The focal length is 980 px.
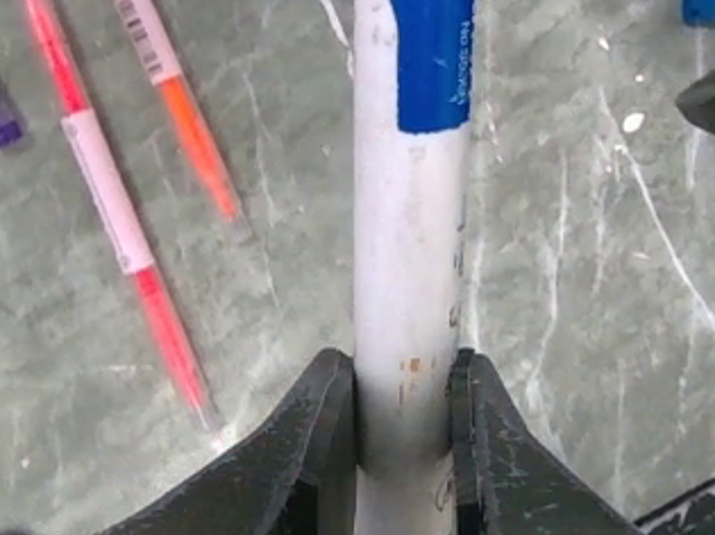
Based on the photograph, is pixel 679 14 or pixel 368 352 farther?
pixel 679 14

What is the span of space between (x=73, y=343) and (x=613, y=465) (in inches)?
7.34

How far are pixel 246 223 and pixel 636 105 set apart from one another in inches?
5.49

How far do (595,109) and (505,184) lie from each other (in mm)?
42

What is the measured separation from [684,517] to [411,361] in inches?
10.20

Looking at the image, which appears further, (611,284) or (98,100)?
(611,284)

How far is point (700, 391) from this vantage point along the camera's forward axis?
347 mm

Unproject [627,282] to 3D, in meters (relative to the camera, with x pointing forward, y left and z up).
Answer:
(0.337, -0.095, -0.005)

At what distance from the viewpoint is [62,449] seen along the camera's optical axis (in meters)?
0.30

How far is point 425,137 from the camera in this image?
0.12 m

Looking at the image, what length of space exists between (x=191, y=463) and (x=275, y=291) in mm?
60

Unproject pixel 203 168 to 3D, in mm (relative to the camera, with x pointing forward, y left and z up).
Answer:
(298, 45, 29)

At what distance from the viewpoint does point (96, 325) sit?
303 mm

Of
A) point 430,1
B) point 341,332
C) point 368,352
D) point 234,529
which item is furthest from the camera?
point 341,332

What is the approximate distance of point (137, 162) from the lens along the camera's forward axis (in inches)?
11.84

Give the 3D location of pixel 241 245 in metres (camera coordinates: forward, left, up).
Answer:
(0.309, 0.035, 0.007)

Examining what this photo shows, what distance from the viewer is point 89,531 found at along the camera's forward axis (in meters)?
0.31

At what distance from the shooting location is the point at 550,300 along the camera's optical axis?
332 millimetres

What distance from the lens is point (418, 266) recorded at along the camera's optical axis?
12.4 cm

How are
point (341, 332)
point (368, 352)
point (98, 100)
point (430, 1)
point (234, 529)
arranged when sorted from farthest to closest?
point (341, 332), point (98, 100), point (368, 352), point (430, 1), point (234, 529)

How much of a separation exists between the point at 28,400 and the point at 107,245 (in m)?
0.05

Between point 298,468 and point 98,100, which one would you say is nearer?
point 298,468

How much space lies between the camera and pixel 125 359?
12.03 inches
